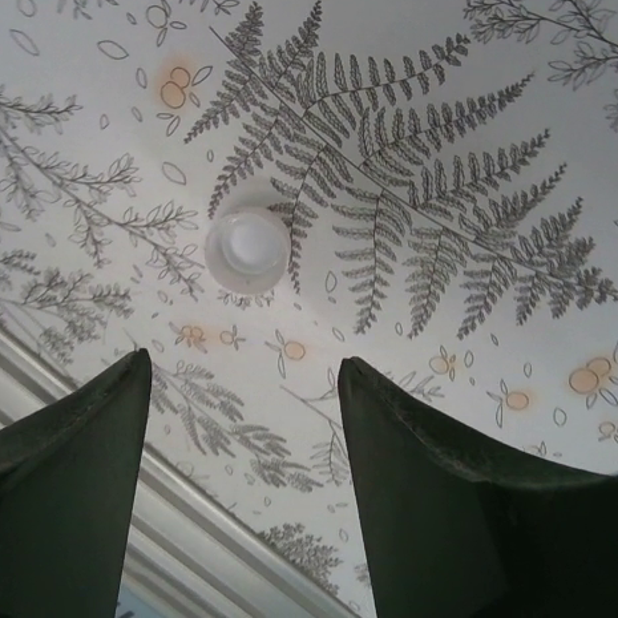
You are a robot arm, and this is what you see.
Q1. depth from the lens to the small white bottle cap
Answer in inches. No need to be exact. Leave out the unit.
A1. 8

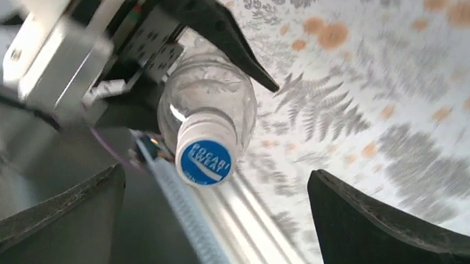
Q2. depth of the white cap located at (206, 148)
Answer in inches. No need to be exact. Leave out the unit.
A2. 7

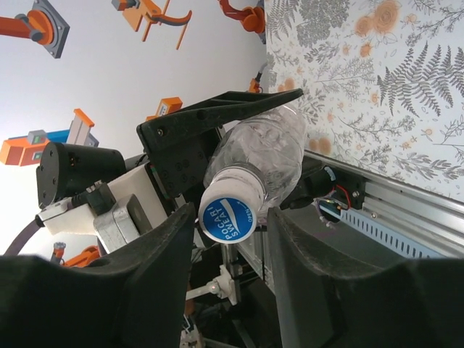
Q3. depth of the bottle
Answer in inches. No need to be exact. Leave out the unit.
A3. 6

